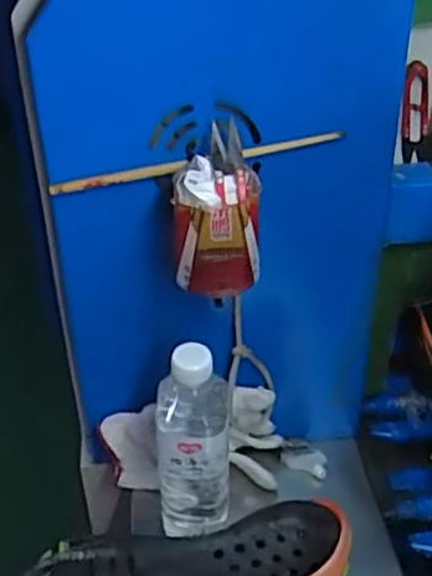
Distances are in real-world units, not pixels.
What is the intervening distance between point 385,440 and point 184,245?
406 millimetres

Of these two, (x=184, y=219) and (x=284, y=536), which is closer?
(x=184, y=219)

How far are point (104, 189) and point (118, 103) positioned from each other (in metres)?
0.442

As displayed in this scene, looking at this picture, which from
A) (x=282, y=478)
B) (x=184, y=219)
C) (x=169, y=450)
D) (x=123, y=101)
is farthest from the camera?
(x=123, y=101)

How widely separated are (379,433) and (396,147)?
35.4 centimetres

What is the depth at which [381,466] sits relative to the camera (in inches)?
31.05

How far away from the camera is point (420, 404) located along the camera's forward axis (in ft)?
2.755

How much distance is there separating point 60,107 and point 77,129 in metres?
0.040

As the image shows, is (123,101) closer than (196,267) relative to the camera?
No

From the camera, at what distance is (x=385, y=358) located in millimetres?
792

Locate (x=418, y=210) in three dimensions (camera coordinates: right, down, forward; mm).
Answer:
(174, -67, 610)

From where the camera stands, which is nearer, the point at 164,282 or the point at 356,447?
the point at 164,282

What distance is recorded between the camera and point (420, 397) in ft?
2.761

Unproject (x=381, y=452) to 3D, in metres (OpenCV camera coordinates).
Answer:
(0.182, 0.179, 0.806)

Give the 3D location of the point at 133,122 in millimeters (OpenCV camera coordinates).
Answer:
(-116, -233, 992)

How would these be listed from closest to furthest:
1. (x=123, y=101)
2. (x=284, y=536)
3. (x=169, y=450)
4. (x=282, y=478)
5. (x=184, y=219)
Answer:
(x=184, y=219) → (x=169, y=450) → (x=284, y=536) → (x=282, y=478) → (x=123, y=101)

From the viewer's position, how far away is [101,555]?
2.107 feet

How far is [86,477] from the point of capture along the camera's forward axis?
2.529ft

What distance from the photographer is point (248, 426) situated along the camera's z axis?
728 mm

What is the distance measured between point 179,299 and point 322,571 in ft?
0.830

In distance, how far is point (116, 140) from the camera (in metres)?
1.022

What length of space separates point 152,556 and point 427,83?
46.5 cm

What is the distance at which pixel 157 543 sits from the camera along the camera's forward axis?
64.9 cm
